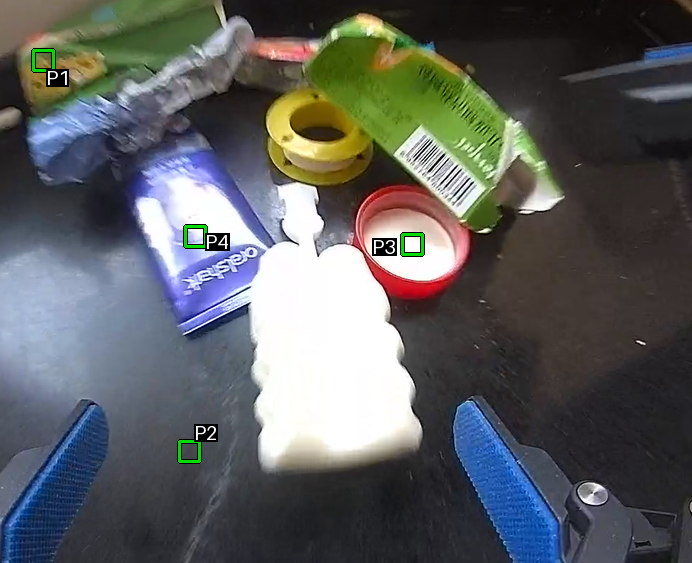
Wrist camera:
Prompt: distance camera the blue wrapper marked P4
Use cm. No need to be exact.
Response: 20 centimeters

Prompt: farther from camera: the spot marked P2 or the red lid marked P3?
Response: the red lid marked P3

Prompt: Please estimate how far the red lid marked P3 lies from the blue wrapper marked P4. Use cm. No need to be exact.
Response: 10 centimeters

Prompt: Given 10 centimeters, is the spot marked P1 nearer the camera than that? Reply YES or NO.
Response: NO

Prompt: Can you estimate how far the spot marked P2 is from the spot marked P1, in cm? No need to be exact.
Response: 21 centimeters

